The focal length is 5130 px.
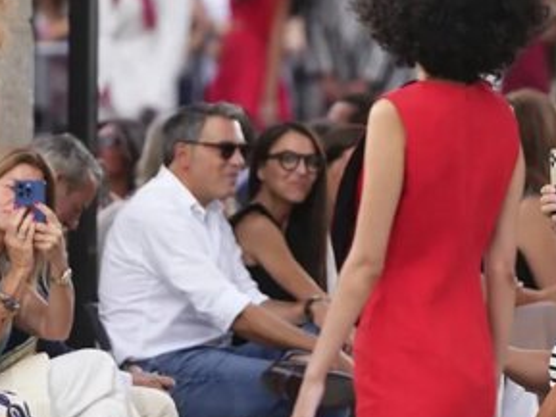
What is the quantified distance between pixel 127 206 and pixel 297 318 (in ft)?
2.41

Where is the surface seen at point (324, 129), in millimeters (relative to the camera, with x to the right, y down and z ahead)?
(180, -308, 20035)

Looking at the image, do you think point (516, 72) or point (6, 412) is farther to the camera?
point (516, 72)

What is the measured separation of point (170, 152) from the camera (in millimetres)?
18389

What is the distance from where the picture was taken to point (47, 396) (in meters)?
16.3

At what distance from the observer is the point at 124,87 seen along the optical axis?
30.2 meters

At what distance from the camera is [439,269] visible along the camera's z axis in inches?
454

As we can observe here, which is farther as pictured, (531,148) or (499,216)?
(531,148)

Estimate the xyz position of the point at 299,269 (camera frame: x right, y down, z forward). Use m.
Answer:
(0.08, 0.22, 18.75)

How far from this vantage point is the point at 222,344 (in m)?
18.4

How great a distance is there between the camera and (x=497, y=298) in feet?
38.7

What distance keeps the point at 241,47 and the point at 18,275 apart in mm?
13257

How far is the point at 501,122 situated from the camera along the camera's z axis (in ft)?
38.4

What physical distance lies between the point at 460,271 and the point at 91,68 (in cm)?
731

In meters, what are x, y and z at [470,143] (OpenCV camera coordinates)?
(0.43, -0.15, 11.57)

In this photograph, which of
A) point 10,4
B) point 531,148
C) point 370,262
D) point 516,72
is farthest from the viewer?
point 516,72

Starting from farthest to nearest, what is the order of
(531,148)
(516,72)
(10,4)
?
(516,72) → (531,148) → (10,4)

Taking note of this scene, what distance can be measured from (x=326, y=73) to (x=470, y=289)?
62.2ft

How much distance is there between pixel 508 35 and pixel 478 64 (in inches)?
4.4

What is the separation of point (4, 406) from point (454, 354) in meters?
4.43

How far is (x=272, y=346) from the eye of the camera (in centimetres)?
1818

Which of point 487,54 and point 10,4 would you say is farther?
point 10,4

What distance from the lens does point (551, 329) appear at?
53.2 feet
